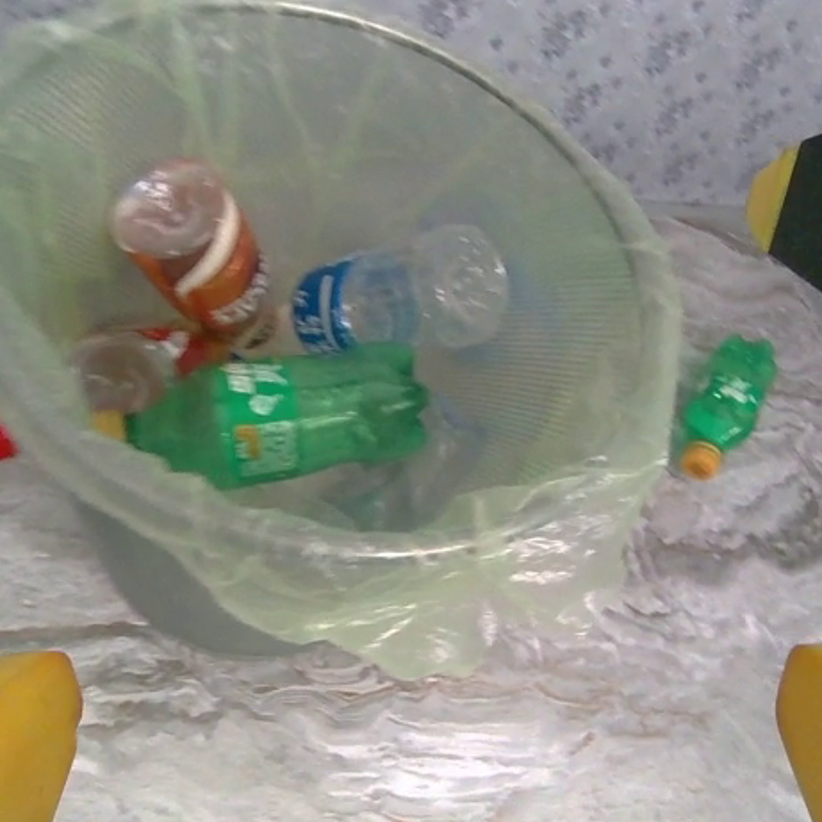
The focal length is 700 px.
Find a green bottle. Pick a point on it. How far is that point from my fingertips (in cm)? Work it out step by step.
Where the fingertips would meet: at (425, 688), depth ≈ 9.3 cm
Green bottle: at (284, 414), depth ≈ 32.1 cm
Ahead = object depth - fingertip depth = 32.1 - 9.3 = 22.8 cm
Right of the fingertips ≈ -6.1 cm
Down from the fingertips ≈ -4.0 cm
Total distance = sqrt(ahead^2 + right^2 + down^2) = sqrt(22.8^2 + (-6.1)^2 + (-4.0)^2) = 23.9 cm
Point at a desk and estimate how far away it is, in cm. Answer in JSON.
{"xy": [585, 764], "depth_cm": 47.4}
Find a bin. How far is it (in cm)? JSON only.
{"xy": [594, 266], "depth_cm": 31.7}
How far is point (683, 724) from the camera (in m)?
0.509
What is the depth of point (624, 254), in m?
0.301
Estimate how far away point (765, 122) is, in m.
0.772
